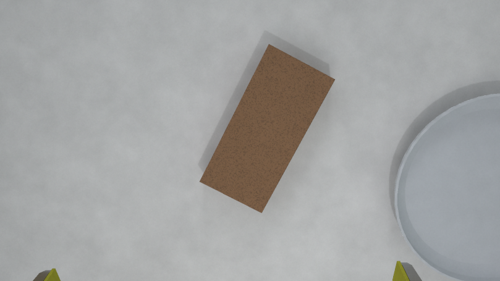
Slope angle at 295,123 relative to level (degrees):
0
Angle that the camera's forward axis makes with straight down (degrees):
10
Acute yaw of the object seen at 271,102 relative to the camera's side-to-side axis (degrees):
63
